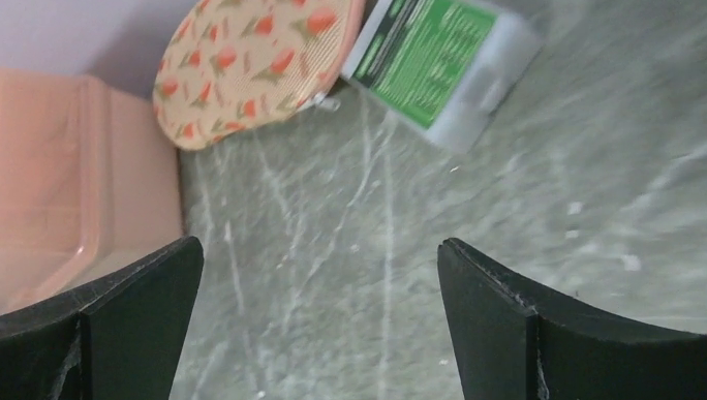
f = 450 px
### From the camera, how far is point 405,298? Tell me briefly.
I'd estimate 324 millimetres.

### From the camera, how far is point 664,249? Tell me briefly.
I'd estimate 227 millimetres.

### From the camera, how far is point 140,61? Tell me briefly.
I'd estimate 603 millimetres.

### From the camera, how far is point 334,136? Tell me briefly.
I'd estimate 384 millimetres.

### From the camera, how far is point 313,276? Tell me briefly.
I'd estimate 386 millimetres.

